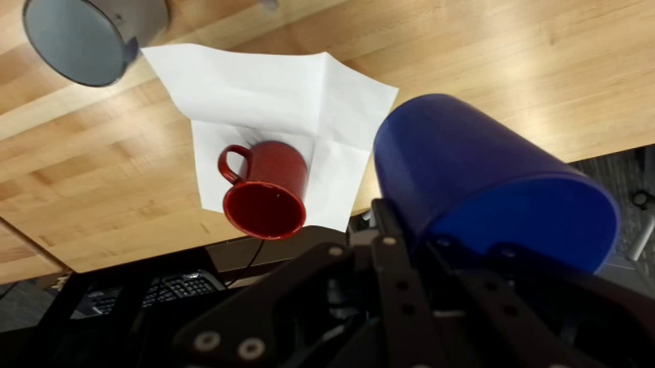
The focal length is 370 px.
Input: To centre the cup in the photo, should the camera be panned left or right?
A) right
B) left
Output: A
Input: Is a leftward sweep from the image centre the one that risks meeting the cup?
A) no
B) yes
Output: A
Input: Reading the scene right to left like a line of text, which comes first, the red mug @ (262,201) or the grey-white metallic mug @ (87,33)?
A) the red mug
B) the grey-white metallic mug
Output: A
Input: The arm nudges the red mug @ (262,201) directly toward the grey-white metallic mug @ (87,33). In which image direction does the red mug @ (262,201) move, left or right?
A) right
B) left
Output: B
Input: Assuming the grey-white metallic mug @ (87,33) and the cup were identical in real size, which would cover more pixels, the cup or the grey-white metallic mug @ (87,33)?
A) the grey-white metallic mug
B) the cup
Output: B
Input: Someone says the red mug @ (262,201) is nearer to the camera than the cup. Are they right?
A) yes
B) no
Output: B
